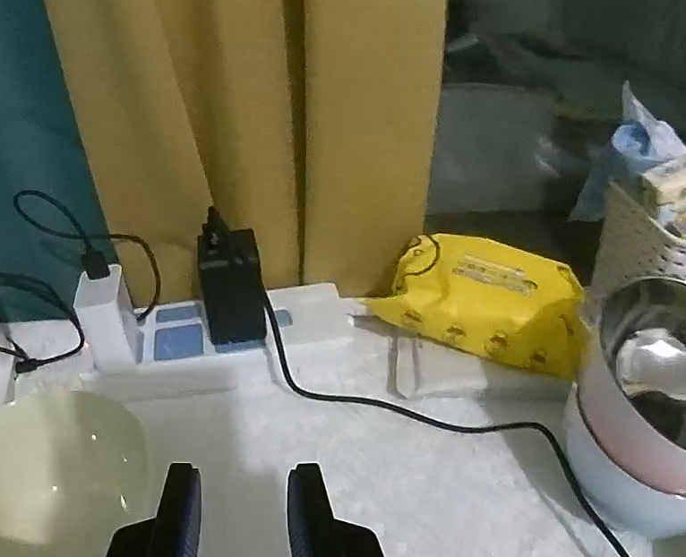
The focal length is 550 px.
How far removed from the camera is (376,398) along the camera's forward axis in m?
0.356

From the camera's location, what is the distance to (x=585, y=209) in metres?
0.420

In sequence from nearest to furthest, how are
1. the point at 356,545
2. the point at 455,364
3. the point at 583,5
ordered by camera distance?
the point at 356,545
the point at 455,364
the point at 583,5

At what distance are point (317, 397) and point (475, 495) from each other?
121 mm

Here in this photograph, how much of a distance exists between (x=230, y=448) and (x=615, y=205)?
0.321 m

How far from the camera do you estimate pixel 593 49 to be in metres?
0.605

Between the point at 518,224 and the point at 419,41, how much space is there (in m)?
0.399

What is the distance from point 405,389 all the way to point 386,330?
0.067 metres

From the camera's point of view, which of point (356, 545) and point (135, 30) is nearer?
point (356, 545)

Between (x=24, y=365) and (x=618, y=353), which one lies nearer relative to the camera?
(x=618, y=353)

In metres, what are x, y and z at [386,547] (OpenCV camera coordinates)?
(0.027, 0.140, 0.267)

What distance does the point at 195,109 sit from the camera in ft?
1.084

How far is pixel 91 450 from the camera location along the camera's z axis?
274mm

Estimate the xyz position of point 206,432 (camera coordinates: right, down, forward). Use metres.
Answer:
(-0.084, 0.096, 0.327)

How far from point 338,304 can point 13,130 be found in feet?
0.905

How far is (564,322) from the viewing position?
33.4cm

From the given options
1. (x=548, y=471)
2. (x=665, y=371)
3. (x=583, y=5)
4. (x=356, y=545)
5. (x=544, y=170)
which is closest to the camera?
(x=356, y=545)

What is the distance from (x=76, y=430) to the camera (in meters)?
0.269

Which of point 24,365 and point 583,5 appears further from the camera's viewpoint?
point 583,5

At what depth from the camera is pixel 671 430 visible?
229 mm

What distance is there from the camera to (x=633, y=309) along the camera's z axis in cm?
26.6

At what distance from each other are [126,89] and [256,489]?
245mm

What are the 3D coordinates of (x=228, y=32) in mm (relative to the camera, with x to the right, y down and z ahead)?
(-63, -150, 306)
